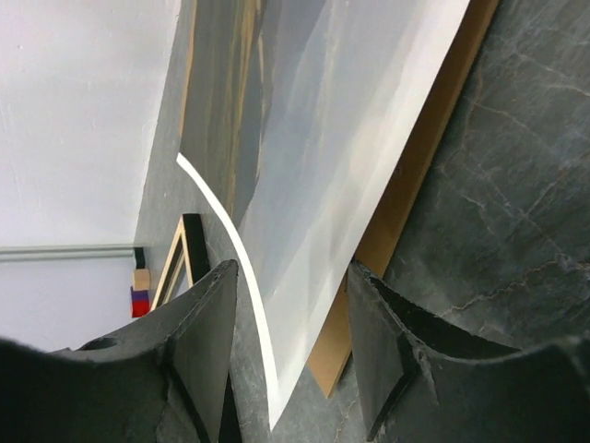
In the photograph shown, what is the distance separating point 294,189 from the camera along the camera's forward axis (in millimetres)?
244

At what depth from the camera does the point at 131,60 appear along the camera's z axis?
0.612m

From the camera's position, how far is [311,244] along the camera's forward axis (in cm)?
22.5

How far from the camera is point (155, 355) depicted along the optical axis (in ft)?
0.207

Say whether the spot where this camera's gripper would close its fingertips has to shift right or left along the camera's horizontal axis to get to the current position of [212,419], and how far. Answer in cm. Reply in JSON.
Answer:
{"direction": "left", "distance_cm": 1.9}

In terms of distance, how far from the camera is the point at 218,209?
1.217 feet

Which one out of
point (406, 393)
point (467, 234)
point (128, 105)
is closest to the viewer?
point (406, 393)

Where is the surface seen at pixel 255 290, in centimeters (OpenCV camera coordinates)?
(-2.9, 5.1, 29.5)

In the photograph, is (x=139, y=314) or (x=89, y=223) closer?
(x=139, y=314)

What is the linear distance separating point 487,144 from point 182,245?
39.1cm

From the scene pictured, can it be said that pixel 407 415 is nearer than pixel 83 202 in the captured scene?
Yes

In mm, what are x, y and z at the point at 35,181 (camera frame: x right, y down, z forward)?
(-520, -80, 793)

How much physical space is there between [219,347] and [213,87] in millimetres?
327

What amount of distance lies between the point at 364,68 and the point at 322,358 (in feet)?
0.487

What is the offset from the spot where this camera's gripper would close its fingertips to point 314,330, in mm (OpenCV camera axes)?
(13, 43, 69)

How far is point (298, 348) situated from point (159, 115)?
1.860 feet

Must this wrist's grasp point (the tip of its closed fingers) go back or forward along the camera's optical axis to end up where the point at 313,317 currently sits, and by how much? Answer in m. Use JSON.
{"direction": "forward", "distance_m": 0.071}

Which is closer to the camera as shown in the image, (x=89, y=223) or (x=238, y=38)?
(x=238, y=38)

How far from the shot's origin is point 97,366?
0.142 ft

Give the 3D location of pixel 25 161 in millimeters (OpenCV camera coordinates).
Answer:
(-504, -113, 739)

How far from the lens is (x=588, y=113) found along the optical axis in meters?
0.103

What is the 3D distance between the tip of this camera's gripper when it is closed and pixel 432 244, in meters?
0.054

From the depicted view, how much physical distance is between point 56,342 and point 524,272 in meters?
1.057

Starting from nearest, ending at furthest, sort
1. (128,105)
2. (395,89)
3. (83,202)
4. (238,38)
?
1. (395,89)
2. (238,38)
3. (128,105)
4. (83,202)

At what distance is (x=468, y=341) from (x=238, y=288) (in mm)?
276

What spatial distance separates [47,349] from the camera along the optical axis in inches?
35.89

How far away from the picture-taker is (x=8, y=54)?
0.561m
